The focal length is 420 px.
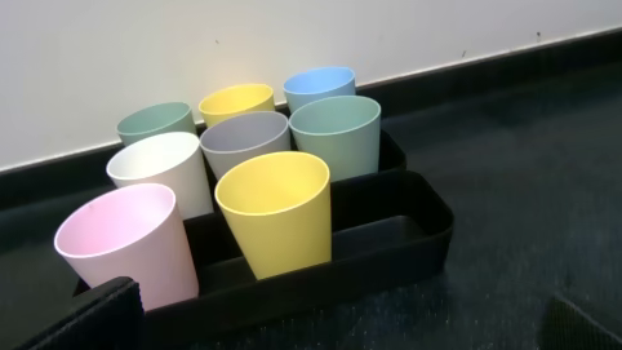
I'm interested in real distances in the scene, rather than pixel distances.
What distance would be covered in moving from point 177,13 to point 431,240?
0.346 m

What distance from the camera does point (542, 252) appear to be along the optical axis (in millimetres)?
300

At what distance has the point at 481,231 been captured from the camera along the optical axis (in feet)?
1.085

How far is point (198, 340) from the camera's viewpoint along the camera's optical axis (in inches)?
11.18

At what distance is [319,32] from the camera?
18.46 inches

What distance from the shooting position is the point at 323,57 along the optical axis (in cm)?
48.2

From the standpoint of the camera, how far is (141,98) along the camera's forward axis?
47.5 centimetres

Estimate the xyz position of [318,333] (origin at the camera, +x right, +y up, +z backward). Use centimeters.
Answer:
(0.5, -10.5, -27.5)

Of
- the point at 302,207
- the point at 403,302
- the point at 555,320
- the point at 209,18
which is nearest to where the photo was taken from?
the point at 555,320

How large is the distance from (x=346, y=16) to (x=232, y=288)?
1.079 ft

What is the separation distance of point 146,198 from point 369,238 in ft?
0.573

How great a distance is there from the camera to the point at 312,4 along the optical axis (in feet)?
1.491

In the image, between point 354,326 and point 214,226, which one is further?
point 214,226

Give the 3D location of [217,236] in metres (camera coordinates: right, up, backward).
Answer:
(-0.076, -0.050, -0.340)

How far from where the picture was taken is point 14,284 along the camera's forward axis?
1.238 ft

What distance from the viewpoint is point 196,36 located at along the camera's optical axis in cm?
45.4

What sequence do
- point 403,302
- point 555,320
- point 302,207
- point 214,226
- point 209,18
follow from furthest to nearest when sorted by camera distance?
point 209,18 > point 214,226 > point 403,302 > point 302,207 > point 555,320

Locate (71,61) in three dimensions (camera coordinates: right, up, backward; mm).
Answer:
(-253, 120, -446)

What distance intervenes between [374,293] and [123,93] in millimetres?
354

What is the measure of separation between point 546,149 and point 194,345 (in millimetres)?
370

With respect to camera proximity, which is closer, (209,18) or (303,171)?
(303,171)

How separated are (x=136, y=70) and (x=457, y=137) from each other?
362mm

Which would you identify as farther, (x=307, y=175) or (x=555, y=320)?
(x=307, y=175)
